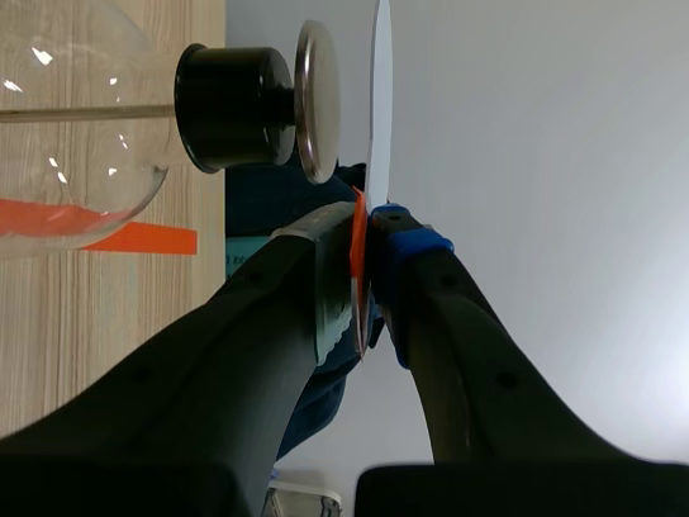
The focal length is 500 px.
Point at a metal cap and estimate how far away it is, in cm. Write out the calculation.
Pixel: (317, 98)
Endpoints: (317, 22), (317, 183)
Apparent span = 183 - 22 = 161 px
True span ~ 4.8 cm
Depth = focal length * true span / apparent span = 500 * 4.8 / 161 = 14.9 cm
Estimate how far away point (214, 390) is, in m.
0.07
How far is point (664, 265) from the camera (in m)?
1.23
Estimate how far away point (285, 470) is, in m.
1.84
